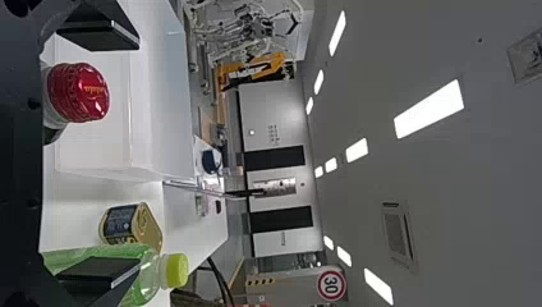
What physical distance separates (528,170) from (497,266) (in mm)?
779

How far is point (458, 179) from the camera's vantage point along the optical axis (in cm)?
241.4

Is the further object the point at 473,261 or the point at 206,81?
the point at 206,81

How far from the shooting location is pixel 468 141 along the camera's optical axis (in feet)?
7.45

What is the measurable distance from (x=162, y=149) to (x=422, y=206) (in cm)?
306.2

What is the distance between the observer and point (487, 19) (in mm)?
2036

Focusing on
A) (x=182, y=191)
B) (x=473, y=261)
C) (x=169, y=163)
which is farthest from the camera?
(x=473, y=261)

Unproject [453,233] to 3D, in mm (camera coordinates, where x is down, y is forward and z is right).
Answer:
(739, 2507, 1624)

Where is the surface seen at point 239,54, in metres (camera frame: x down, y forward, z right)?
(-1.802, 5.093, -0.645)

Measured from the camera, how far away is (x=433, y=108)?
267.9 cm

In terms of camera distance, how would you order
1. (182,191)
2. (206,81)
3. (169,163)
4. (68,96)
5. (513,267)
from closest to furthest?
1. (68,96)
2. (169,163)
3. (182,191)
4. (513,267)
5. (206,81)

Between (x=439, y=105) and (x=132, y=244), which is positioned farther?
(x=439, y=105)

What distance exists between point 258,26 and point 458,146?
291.8cm

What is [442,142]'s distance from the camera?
259.0 centimetres

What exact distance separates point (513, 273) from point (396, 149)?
174.4 centimetres

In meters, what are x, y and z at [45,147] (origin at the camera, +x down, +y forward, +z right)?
(-0.005, 0.301, -0.251)

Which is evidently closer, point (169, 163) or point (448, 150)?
point (169, 163)

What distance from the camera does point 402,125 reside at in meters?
3.27

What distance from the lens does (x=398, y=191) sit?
345.4 centimetres

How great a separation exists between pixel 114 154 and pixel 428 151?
3.03 meters

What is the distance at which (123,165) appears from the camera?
314 mm

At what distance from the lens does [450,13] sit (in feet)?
7.93

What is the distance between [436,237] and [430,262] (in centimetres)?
32.4
